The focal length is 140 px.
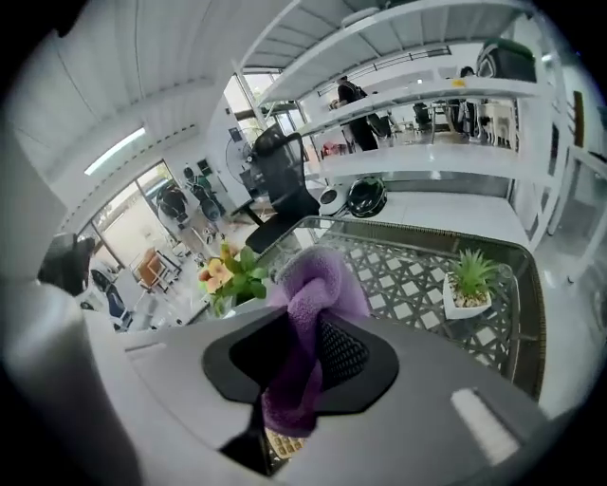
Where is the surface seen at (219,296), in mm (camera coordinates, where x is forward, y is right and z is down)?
(193, -132, 93)

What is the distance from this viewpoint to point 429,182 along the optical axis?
1.036 metres

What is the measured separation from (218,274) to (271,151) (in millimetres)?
1152

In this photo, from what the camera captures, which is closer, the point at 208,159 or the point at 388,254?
the point at 388,254

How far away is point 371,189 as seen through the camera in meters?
1.130

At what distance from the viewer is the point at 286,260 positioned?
1.282ft

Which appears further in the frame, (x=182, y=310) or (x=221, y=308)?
(x=182, y=310)

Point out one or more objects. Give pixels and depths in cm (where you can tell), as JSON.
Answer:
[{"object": "calculator", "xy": [283, 445]}, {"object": "cloth", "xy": [308, 318], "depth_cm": 8.4}]

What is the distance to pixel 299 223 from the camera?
20.18 inches

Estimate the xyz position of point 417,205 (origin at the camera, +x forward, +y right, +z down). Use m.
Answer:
(1.010, 0.962, -0.267)

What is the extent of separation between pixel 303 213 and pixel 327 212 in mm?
495

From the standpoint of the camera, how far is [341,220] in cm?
42.1

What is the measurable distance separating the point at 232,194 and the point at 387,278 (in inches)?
164.88

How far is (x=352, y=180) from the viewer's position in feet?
4.528

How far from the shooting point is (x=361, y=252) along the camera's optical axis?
306 mm

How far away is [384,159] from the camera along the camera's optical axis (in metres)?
0.847

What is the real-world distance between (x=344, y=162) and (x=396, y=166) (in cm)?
52.8

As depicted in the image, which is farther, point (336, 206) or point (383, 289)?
point (336, 206)
